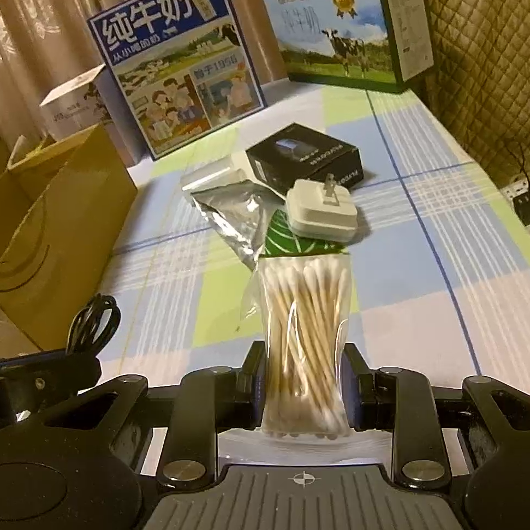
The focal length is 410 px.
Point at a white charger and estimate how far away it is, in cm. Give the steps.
Location: (320, 210)
Edge pixels: (285, 208), (356, 208)
Span in pixels = 356 − 285 = 71 px
True span ≈ 6.6 cm
Depth = focal length × true span / span in pixels = 410 × 6.6 / 71 = 38.1 cm
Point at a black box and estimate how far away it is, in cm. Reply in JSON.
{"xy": [293, 154], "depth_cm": 45.6}
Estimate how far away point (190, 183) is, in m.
0.512
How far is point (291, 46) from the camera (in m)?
0.701
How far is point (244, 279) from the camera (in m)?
0.393
